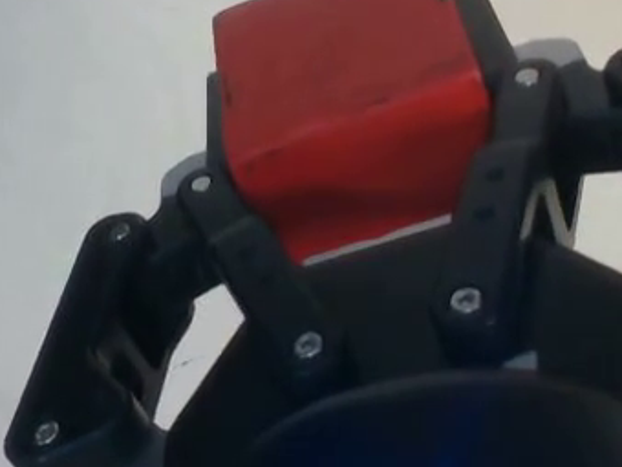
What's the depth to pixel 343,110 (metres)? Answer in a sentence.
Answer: The distance between the lens and pixel 343,110 is 0.178 metres.
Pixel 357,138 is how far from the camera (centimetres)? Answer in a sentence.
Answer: The distance between the lens and pixel 357,138 is 17.8 centimetres.
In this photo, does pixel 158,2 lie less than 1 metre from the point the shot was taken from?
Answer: yes
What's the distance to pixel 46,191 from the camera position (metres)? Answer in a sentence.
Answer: The z-distance from the camera to pixel 46,191 is 0.550 metres.
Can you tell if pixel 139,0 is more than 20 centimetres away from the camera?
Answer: yes
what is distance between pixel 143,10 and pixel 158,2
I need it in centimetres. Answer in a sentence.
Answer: Measured point to point, pixel 143,10 and pixel 158,2 are 0.7 centimetres apart.
